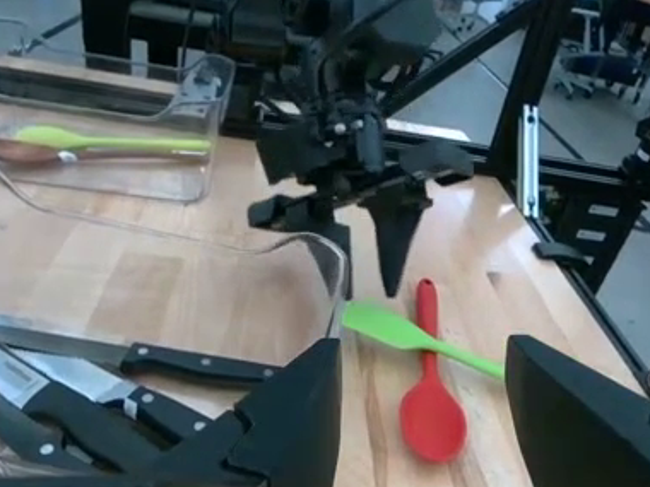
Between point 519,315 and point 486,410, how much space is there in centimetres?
13.0

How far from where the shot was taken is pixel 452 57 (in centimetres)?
65.2

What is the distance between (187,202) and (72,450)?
29.2 centimetres

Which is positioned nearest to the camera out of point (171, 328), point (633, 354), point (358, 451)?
point (358, 451)

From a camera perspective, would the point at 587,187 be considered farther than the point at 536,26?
Yes

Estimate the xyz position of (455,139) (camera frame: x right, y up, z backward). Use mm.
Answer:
(193, 153, -805)

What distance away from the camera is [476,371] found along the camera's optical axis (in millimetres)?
389

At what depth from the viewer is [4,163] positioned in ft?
1.763

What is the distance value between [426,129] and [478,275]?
36.3 centimetres

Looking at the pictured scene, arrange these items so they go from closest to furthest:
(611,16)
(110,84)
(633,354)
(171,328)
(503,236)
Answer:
(171,328) → (633,354) → (503,236) → (110,84) → (611,16)

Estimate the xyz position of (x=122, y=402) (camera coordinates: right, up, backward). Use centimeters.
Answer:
(-10.9, -8.7, -30.7)

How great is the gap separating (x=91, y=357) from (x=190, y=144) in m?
0.320

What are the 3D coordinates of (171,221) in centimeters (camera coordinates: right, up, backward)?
(-13.4, 1.9, -50.4)

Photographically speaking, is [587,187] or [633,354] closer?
[633,354]

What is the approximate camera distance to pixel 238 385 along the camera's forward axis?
1.109ft

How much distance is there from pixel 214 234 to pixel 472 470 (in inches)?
11.56

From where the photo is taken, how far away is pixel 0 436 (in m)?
0.283

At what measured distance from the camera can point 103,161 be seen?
0.573m

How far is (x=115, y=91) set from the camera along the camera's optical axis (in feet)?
2.333

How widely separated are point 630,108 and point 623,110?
150mm

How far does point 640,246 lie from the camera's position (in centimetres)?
245.4

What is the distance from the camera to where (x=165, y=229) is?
49.1 centimetres

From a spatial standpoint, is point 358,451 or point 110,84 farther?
point 110,84
